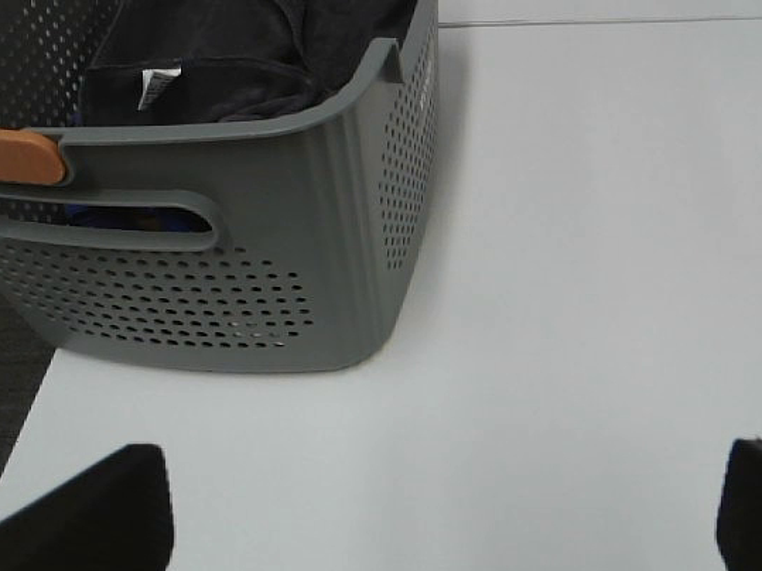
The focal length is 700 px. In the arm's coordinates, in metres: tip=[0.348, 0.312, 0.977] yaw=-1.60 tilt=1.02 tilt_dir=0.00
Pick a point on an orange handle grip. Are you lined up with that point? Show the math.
Orange handle grip: pixel (27, 156)
Going straight down, the gripper lands: below the image
Error right in the image ≈ -0.165 m
Error up in the image ≈ 0.168 m
Image right, in the arm's axes = (cos(yaw), sin(yaw)) = (cos(-1.60), sin(-1.60)) = (-0.029, -1.000)
Image up, in the arm's axes = (-sin(yaw), cos(yaw)) = (1.000, -0.029)
Move = error right × image right + error up × image up = -0.165 × (-0.029, -1.000) + 0.168 × (1.000, -0.029) = (0.173, 0.160) m
New position = tip + move = (0.348, 0.312) + (0.173, 0.160) = (0.521, 0.472) m
Distance to move = √(0.173² + 0.160²) = 0.236 m
Lined up (within 0.02 m)? 0.236 ≥ 0.02, so no
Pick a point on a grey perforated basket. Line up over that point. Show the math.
Grey perforated basket: pixel (294, 240)
Going straight down, the gripper lands: below the image
Error right in the image ≈ -0.074 m
Error up in the image ≈ 0.178 m
Image right, in the arm's axes = (cos(yaw), sin(yaw)) = (cos(-1.60), sin(-1.60)) = (-0.029, -1.000)
Image up, in the arm's axes = (-sin(yaw), cos(yaw)) = (1.000, -0.029)
Move = error right × image right + error up × image up = -0.074 × (-0.029, -1.000) + 0.178 × (1.000, -0.029) = (0.180, 0.069) m
New position = tip + move = (0.348, 0.312) + (0.180, 0.069) = (0.528, 0.381) m
Distance to move = √(0.180² + 0.069²) = 0.193 m
Lined up already (within 0.02 m)? 0.193 ≥ 0.02, so no
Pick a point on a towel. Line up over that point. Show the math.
Towel: pixel (238, 51)
Going straight down, the gripper lands: below the image
Error right in the image ≈ -0.147 m
Error up in the image ≈ 0.390 m
Image right, in the arm's axes = (cos(yaw), sin(yaw)) = (cos(-1.60), sin(-1.60)) = (-0.029, -1.000)
Image up, in the arm's axes = (-sin(yaw), cos(yaw)) = (1.000, -0.029)
Move = error right × image right + error up × image up = -0.147 × (-0.029, -1.000) + 0.390 × (1.000, -0.029) = (0.394, 0.136) m
New position = tip + move = (0.348, 0.312) + (0.394, 0.136) = (0.742, 0.448) m
Distance to move = √(0.394² + 0.136²) = 0.417 m
Lined up already (within 0.02 m)? 0.417 ≥ 0.02, so no
